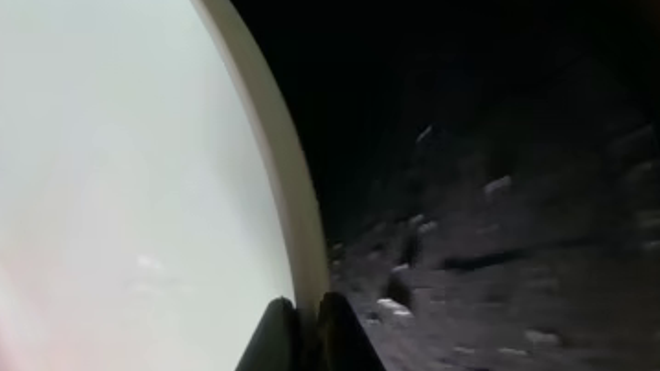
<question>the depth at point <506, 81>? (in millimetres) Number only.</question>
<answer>178</answer>
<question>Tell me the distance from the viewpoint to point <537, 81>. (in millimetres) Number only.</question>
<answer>177</answer>
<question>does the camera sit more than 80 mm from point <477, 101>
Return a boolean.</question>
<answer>true</answer>
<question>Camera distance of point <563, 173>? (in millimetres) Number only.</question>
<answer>181</answer>
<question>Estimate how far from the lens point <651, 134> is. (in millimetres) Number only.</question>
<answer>176</answer>
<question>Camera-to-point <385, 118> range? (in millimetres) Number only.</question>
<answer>184</answer>
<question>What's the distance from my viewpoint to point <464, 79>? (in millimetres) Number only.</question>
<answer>180</answer>
